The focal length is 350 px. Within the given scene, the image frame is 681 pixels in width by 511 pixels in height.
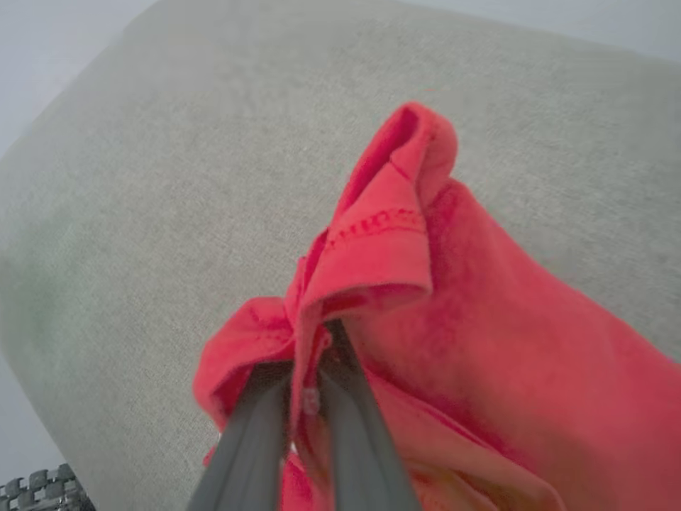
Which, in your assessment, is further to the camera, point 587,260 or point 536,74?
point 536,74

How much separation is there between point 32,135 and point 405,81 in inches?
17.51

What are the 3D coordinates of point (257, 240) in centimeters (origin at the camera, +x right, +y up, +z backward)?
(-5.7, 1.0, -23.7)

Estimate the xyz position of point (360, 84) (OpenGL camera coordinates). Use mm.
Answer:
(16, 137, -282)

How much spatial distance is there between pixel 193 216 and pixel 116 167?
12.2cm

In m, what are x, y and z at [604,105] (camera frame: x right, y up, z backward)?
(0.170, 0.097, -0.238)

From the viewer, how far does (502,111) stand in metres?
0.246

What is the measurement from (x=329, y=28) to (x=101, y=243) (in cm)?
28.8

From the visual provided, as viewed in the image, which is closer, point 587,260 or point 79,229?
point 587,260

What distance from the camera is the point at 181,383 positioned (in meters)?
0.215

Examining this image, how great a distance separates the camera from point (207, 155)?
282mm

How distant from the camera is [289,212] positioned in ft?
0.789

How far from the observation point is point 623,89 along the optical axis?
0.797 ft

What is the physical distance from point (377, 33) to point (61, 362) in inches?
15.30

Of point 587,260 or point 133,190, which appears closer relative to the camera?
point 587,260

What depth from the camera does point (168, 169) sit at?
0.286 metres

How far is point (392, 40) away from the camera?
0.305m

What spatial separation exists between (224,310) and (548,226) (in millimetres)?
198

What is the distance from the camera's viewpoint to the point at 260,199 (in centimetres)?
25.0

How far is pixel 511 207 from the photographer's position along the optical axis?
0.212 m

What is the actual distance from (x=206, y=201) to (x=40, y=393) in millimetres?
208
